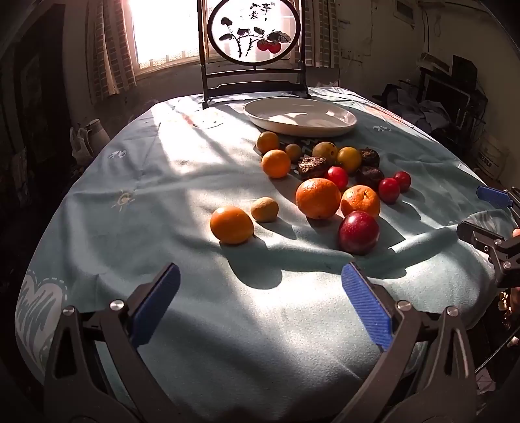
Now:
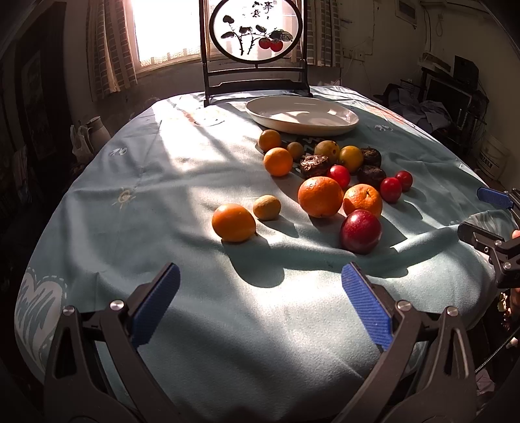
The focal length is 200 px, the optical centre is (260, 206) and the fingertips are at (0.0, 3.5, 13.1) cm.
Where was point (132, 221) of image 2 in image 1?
[132, 223]
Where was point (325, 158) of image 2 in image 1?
[323, 160]
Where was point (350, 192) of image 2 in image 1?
[347, 193]
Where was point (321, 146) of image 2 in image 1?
[319, 148]
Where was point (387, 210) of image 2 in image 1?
[385, 211]
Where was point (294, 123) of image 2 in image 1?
[293, 125]
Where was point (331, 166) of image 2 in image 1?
[329, 168]
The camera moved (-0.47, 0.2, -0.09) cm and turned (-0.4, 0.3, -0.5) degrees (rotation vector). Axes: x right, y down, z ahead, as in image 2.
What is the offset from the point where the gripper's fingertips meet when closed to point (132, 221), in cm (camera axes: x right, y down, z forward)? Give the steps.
Same point in image 1: (132, 223)
Lens distortion: too large to triangulate
Depth by eye ≈ 20.7 cm
Right of the camera ≈ -15.4 cm
Down from the camera ≈ 1.8 cm
From the fingertips = (right, down, depth) - fingertips = (-15.4, 1.8, 20.7) - (0.0, 3.5, 13.1) = (-15.4, -1.7, 7.6) cm
Would the fingertips close on that exact spot? no
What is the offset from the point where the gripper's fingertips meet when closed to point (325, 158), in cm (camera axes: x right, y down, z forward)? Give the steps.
Same point in image 1: (323, 160)
Lens distortion: small
Corrected for the turn = (323, 160) rotated by (0.4, -0.3, 0.5) degrees = (322, 159)
Disparity in x = 322 - 325 = -3 px, too small to triangulate
Depth by eye ≈ 24.6 cm
Right of the camera ≈ 8.5 cm
Down from the camera ≈ -6.2 cm
From the fingertips = (right, down, depth) - fingertips = (8.5, -6.2, 24.6) - (0.0, 3.5, 13.1) = (8.5, -9.7, 11.5) cm
Would the fingertips close on that exact spot? no
